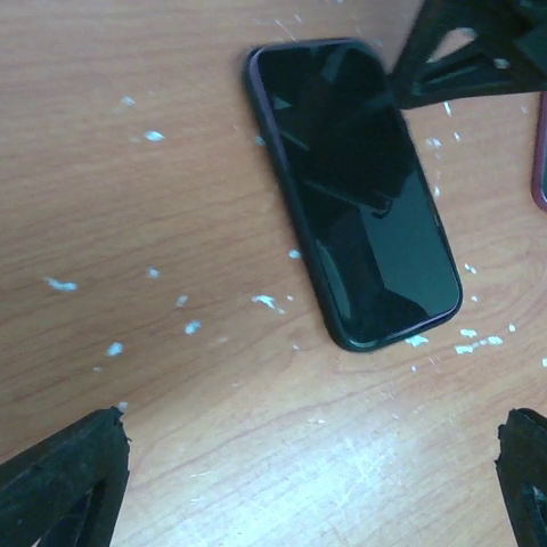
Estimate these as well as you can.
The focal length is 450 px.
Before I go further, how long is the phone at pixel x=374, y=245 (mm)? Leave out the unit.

153

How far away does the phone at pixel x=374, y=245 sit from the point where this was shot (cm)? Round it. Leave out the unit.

21

